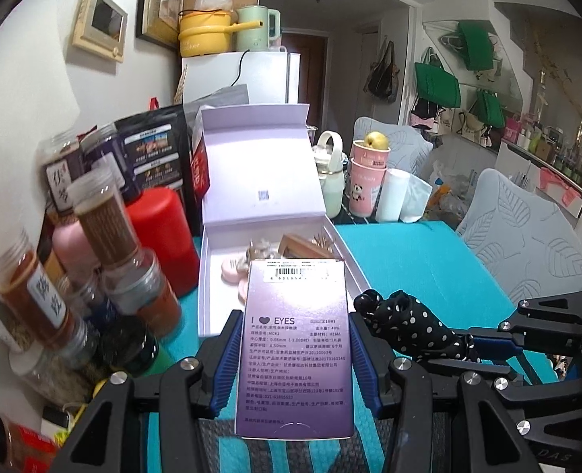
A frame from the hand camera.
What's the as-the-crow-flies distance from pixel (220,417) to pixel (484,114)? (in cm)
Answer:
About 274.6 centimetres.
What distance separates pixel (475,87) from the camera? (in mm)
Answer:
The depth is 1551 millimetres.
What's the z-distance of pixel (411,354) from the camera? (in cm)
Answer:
Maybe 10.7 centimetres.
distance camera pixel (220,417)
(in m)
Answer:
0.211 metres, roughly.
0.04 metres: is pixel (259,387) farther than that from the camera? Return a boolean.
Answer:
True
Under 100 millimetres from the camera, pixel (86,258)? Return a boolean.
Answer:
False
